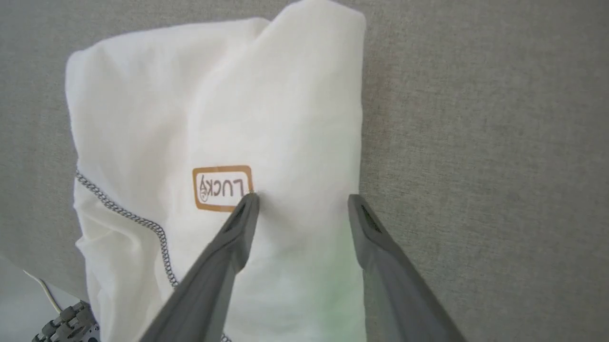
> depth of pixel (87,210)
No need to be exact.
5 inches.
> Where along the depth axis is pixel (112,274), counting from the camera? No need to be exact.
5 inches.
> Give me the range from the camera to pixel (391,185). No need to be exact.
5 inches.
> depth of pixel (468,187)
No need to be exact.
5 inches.
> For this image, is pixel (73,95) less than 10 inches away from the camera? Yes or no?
Yes.
